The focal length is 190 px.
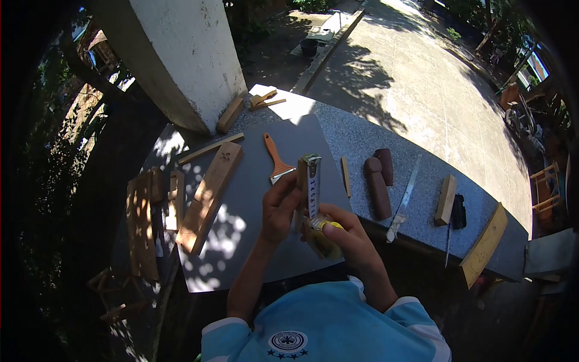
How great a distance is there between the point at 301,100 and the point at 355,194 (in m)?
0.340

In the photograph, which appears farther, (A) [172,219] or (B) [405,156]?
(B) [405,156]

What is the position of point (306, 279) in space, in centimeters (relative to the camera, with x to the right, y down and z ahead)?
(2.0, 21.3, 38.1)

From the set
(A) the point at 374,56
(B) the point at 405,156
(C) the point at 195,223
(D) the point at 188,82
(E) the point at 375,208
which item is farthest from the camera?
(A) the point at 374,56

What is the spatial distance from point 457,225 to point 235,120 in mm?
792

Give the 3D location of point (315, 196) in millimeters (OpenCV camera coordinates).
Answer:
(21, 14, 227)

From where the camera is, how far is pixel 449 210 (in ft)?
1.343

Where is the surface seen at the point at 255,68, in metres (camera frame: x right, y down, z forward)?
(-0.546, -1.497, 2.007)

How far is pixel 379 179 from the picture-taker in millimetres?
436

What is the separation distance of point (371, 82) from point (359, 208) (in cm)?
198.7

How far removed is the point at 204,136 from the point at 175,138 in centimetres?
12.7

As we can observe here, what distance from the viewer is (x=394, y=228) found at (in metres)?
0.423

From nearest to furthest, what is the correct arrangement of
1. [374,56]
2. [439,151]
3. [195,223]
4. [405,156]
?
[195,223], [405,156], [439,151], [374,56]

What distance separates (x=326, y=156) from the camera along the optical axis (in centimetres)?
47.6

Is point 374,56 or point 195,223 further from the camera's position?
point 374,56

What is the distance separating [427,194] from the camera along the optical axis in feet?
1.520

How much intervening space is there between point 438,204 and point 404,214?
0.148 m

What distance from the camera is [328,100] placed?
1.689 m

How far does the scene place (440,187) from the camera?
0.471 meters

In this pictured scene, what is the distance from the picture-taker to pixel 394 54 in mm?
2068

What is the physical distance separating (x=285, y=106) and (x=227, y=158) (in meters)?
0.252

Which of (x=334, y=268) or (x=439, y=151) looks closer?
(x=334, y=268)

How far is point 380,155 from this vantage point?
1.503ft
